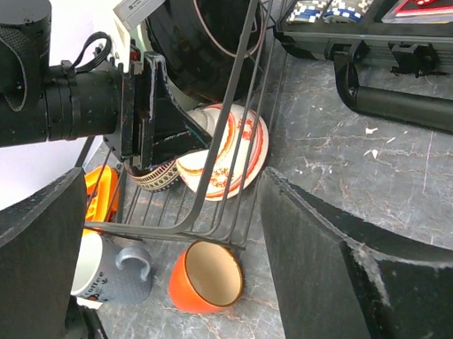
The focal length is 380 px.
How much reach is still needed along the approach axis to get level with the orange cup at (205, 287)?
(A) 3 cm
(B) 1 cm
A
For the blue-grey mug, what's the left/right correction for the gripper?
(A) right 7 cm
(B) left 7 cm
B
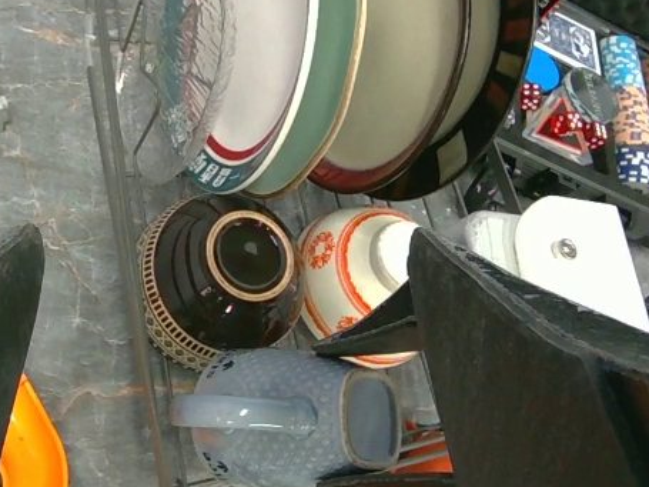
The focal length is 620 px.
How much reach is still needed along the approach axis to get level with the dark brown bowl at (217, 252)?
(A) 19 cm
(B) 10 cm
B
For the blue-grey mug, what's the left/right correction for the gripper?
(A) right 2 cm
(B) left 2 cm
A
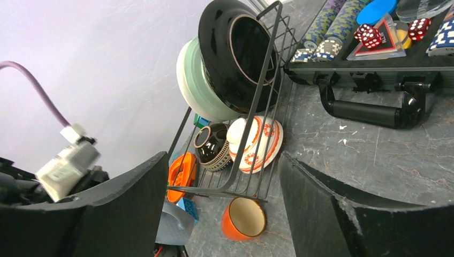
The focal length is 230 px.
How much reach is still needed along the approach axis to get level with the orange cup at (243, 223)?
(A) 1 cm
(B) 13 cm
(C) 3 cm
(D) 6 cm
C
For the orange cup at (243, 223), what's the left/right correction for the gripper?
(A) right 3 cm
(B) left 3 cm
A
